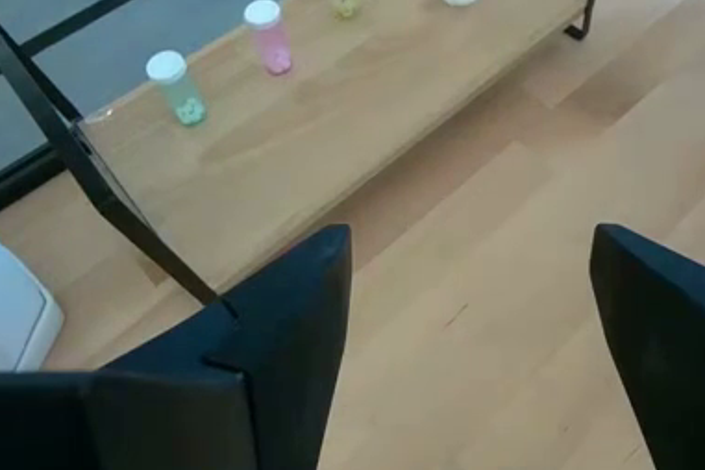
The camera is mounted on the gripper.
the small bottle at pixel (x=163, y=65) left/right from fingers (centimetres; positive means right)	-19.3
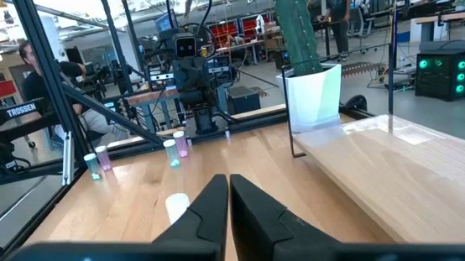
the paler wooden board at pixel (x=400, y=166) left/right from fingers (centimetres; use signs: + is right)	24.4
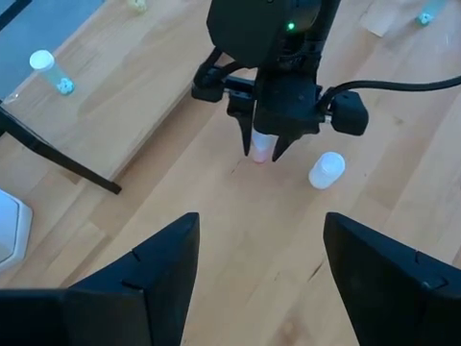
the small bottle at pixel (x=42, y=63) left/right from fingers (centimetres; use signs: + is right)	-24.0
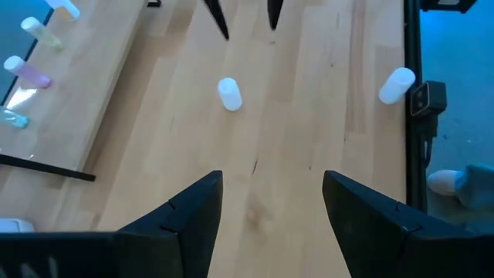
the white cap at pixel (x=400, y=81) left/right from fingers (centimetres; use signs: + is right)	21.6
